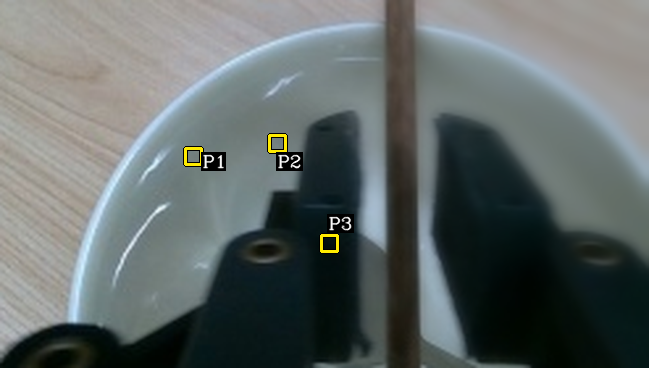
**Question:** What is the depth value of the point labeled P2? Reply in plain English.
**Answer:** The point labeled P2 has a depth from the camera of 15.3 cm.

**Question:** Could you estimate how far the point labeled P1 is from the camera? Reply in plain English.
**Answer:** From the look of it, the point labeled P1 is 13.4 cm from the camera.

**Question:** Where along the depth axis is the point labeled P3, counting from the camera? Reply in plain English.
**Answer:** The scene depth at the point labeled P3 is 7.7 cm.

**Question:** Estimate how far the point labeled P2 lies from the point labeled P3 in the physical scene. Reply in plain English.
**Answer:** A straight line from the point labeled P3 to the point labeled P2 would be 7.9 cm long.

